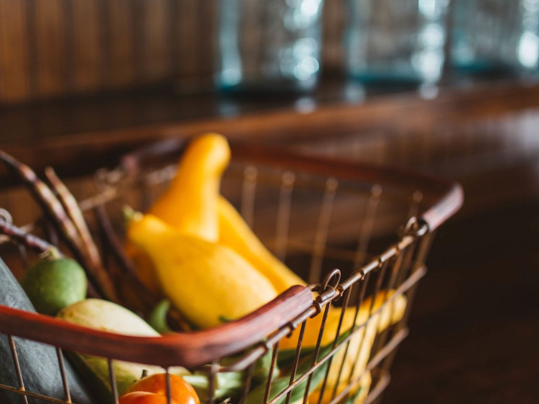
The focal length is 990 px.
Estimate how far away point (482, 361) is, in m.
0.743
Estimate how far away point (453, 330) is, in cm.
80.1
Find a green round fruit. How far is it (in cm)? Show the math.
Pixel: (54, 284)
Opposite edges: (26, 291), (86, 277)
Span in the image = √((86 - 26)² + (291 - 277)²) = 62 px
Physical span ≈ 3.5 cm
Distance from the camera = focal length × physical span / span in the image = 990 × 3.5 / 62 = 55.9 cm
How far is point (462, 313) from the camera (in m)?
0.835
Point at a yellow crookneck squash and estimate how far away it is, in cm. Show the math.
Pixel: (188, 199)
Opposite edges: (143, 282), (222, 136)
Span in the image = √((222 - 143)² + (282 - 136)²) = 166 px
Physical span ≈ 11.7 cm
Distance from the camera = focal length × physical span / span in the image = 990 × 11.7 / 166 = 69.8 cm
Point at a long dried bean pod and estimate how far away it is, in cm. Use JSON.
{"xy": [58, 218], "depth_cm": 62.8}
